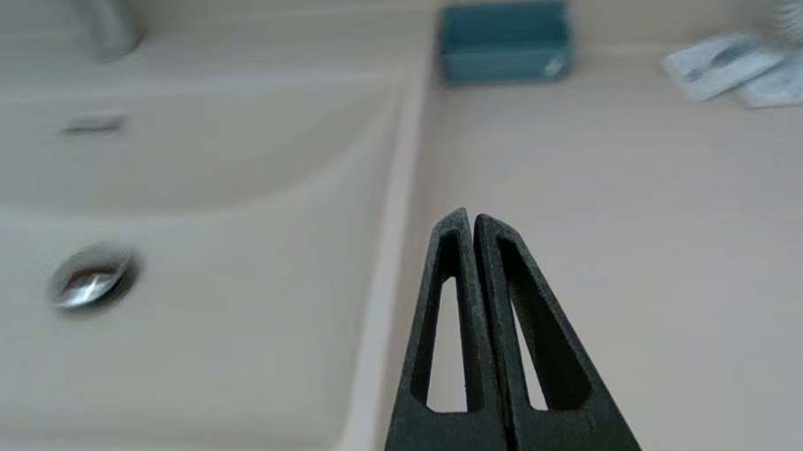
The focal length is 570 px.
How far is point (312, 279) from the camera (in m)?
0.459
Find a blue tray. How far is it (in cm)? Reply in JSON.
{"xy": [505, 38], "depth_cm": 53.7}
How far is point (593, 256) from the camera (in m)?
0.410
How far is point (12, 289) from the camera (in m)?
0.512
